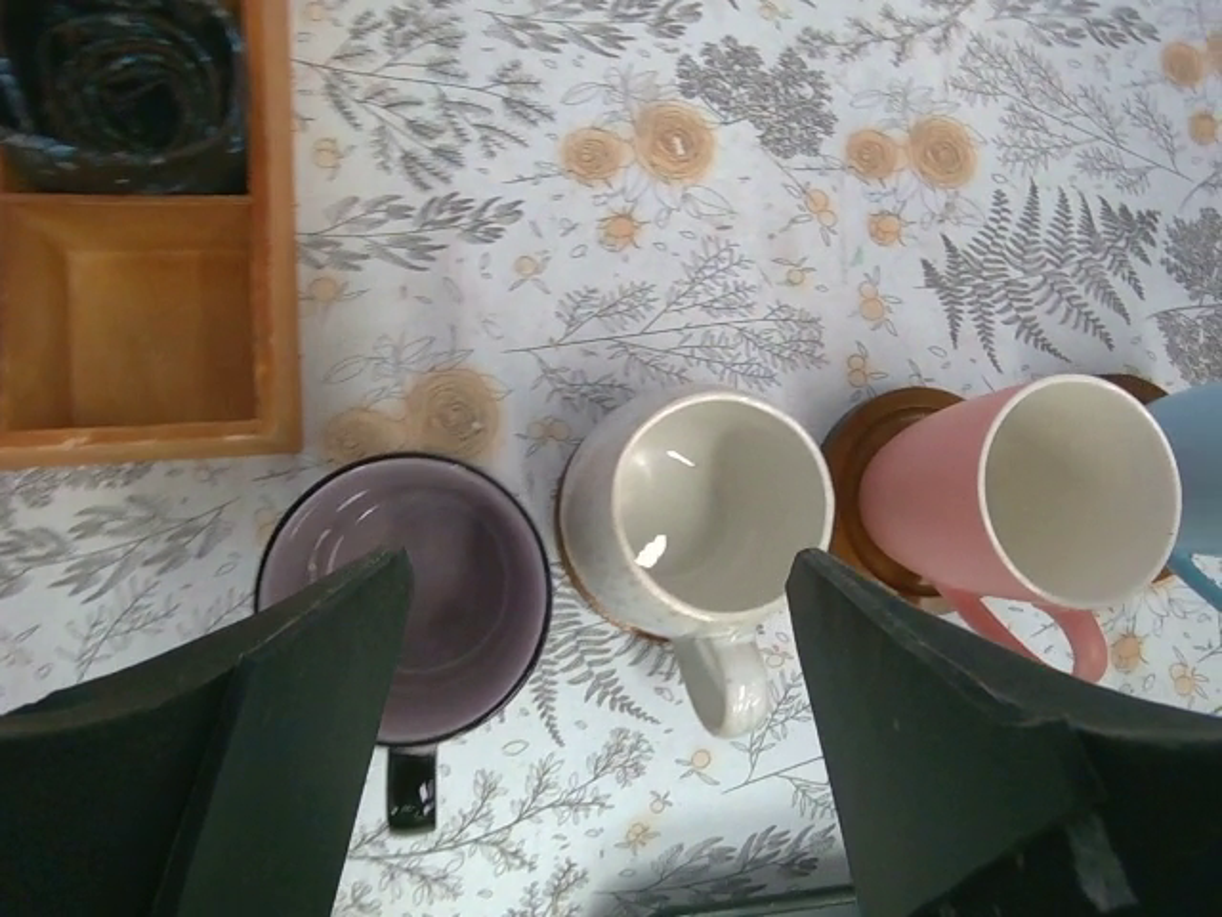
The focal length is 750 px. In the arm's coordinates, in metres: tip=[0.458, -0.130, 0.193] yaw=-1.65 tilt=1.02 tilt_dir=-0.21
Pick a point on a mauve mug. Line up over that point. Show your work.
Mauve mug: at (470, 589)
Spot straight below the gripper: (544, 564)
Offset right in the picture ≈ -0.020 m
Offset up in the picture ≈ -0.010 m
Picture right, in the arm's axes = (cos(yaw), sin(yaw)) = (cos(-1.65), sin(-1.65)) = (-0.079, -0.997)
Picture up, in the arm's axes = (-sin(yaw), cos(yaw)) = (0.997, -0.079)
Move = offset right × picture right + offset up × picture up = -0.020 × (-0.079, -0.997) + (-0.010) × (0.997, -0.079) = (-0.008, 0.021) m
Target = tip + move = (0.458, -0.130) + (-0.008, 0.021) = (0.450, -0.109) m
Length of the move = √((-0.008)² + 0.021²) = 0.022 m
Lined up before the move (within 0.02 m)? 0.022 ≥ 0.02, so no
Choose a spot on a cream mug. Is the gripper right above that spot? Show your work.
Cream mug: at (703, 507)
Spot straight below the gripper: (544, 564)
Offset right in the picture ≈ 0.080 m
Offset up in the picture ≈ 0.025 m
Picture right, in the arm's axes = (cos(yaw), sin(yaw)) = (cos(-1.65), sin(-1.65)) = (-0.079, -0.997)
Picture up, in the arm's axes = (-sin(yaw), cos(yaw)) = (0.997, -0.079)
Move = offset right × picture right + offset up × picture up = 0.080 × (-0.079, -0.997) + 0.025 × (0.997, -0.079) = (0.019, -0.082) m
Target = tip + move = (0.458, -0.130) + (0.019, -0.082) = (0.477, -0.212) m
Length of the move = √(0.019² + (-0.082)²) = 0.084 m
Lined up (within 0.02 m)? 0.084 ≥ 0.02, so no
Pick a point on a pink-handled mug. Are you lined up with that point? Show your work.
Pink-handled mug: at (1032, 501)
Spot straight below the gripper: (544, 564)
Offset right in the picture ≈ 0.215 m
Offset up in the picture ≈ 0.028 m
Picture right, in the arm's axes = (cos(yaw), sin(yaw)) = (cos(-1.65), sin(-1.65)) = (-0.079, -0.997)
Picture up, in the arm's axes = (-sin(yaw), cos(yaw)) = (0.997, -0.079)
Move = offset right × picture right + offset up × picture up = 0.215 × (-0.079, -0.997) + 0.028 × (0.997, -0.079) = (0.011, -0.217) m
Target = tip + move = (0.458, -0.130) + (0.011, -0.217) = (0.469, -0.347) m
Length of the move = √(0.011² + (-0.217)²) = 0.217 m
Lined up (within 0.02 m)? 0.217 ≥ 0.02, so no
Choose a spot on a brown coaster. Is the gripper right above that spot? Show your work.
Brown coaster: at (848, 451)
Spot straight below the gripper: (544, 564)
Offset right in the picture ≈ 0.152 m
Offset up in the picture ≈ 0.053 m
Picture right, in the arm's axes = (cos(yaw), sin(yaw)) = (cos(-1.65), sin(-1.65)) = (-0.079, -0.997)
Picture up, in the arm's axes = (-sin(yaw), cos(yaw)) = (0.997, -0.079)
Move = offset right × picture right + offset up × picture up = 0.152 × (-0.079, -0.997) + 0.053 × (0.997, -0.079) = (0.041, -0.156) m
Target = tip + move = (0.458, -0.130) + (0.041, -0.156) = (0.499, -0.286) m
Length of the move = √(0.041² + (-0.156)²) = 0.161 m
Lined up (within 0.02 m)? 0.161 ≥ 0.02, so no
